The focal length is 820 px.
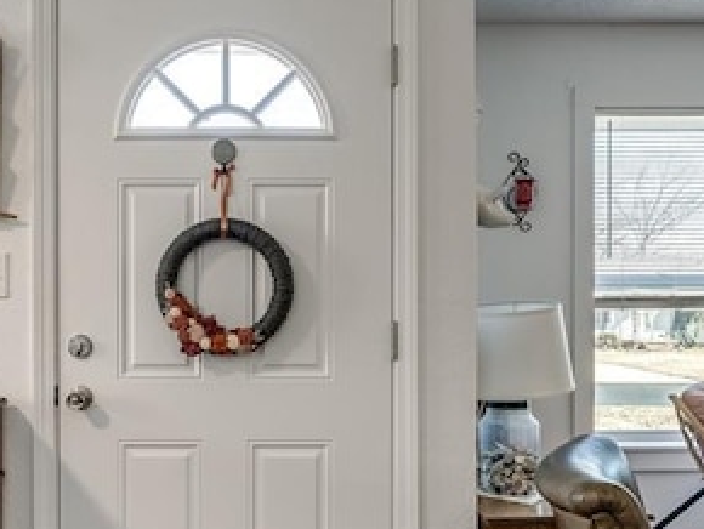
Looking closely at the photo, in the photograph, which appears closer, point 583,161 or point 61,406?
point 61,406

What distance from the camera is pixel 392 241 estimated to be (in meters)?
2.34

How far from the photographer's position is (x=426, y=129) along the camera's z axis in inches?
93.2

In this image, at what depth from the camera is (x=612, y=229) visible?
12.7ft

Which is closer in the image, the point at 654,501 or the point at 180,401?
the point at 180,401

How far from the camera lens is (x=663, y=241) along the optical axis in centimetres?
389

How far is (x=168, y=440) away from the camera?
2.23 m

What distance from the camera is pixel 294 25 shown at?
2.36 m

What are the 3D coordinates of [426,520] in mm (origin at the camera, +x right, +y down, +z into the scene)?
(202, 716, 2286)

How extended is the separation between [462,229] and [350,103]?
0.47 metres

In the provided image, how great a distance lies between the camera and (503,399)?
2563 mm

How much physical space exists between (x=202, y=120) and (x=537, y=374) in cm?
126

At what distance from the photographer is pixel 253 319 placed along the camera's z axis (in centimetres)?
228

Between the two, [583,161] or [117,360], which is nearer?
[117,360]

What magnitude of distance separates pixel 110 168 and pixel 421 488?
124 centimetres

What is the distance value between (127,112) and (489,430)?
1.46m

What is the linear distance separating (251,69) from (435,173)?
59 cm

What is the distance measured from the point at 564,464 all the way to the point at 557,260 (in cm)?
199

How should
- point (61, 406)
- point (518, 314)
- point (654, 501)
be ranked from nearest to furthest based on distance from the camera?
point (61, 406) < point (518, 314) < point (654, 501)

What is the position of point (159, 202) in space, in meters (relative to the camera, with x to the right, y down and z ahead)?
(-0.54, -0.17, 2.28)

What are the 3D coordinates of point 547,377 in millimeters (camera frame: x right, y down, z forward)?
(590, 352, 2598)

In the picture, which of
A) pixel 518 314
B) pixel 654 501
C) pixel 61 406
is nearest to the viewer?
pixel 61 406

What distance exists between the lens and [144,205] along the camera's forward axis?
2.27 metres
